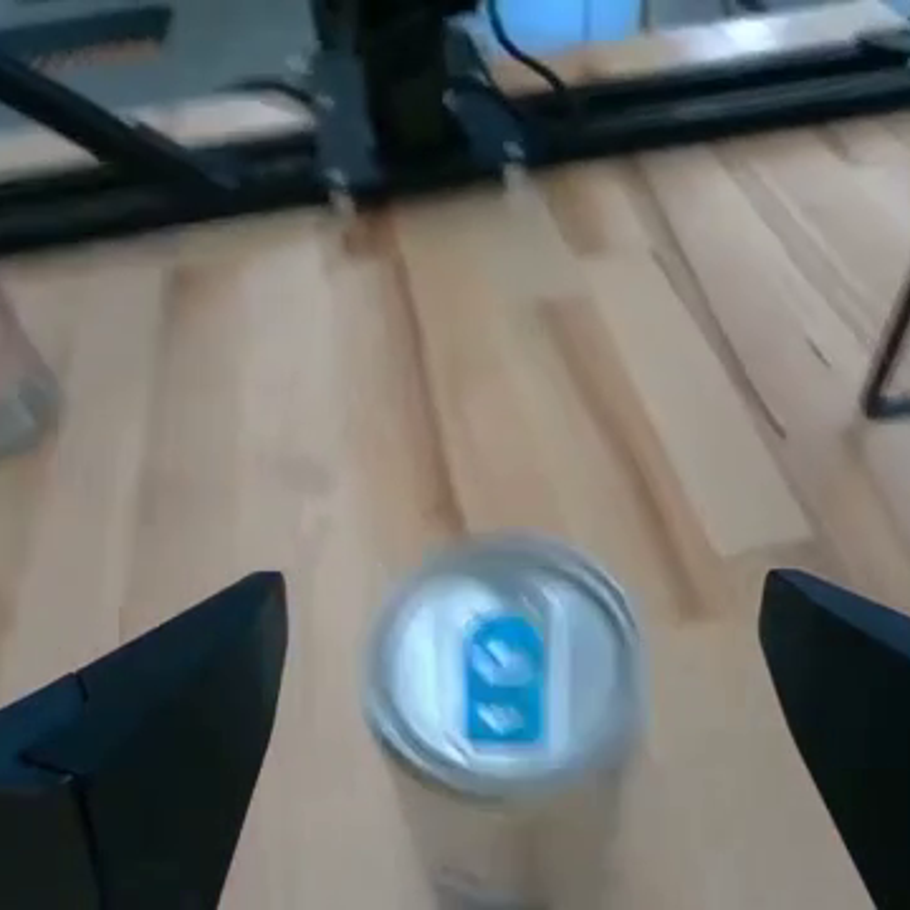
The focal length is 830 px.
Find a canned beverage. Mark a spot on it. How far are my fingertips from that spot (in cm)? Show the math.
Where the fingertips would meet: at (536, 601), depth ≈ 10.9 cm
Canned beverage: at (504, 681), depth ≈ 14.7 cm
Forward = object depth - fingertip depth = 14.7 - 10.9 = 3.8 cm
Right of the fingertips ≈ -0.2 cm
Down from the fingertips ≈ 2.1 cm
Distance = √(forward² + right² + down²) = √(3.8² + (-0.2)² + 2.1²) = 4.3 cm
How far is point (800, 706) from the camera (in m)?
0.098
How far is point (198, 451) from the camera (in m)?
0.382
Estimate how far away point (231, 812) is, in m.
0.088
